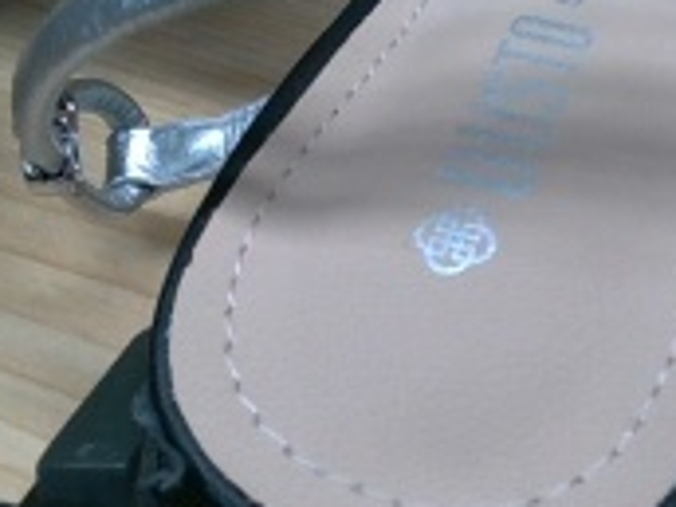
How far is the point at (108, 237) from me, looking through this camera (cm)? 15.3 cm
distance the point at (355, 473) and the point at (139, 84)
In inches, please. 5.1 in
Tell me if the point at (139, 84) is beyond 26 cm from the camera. no
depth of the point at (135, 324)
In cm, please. 14.1 cm
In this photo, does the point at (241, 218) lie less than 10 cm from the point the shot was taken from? yes
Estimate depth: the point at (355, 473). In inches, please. 2.4 in
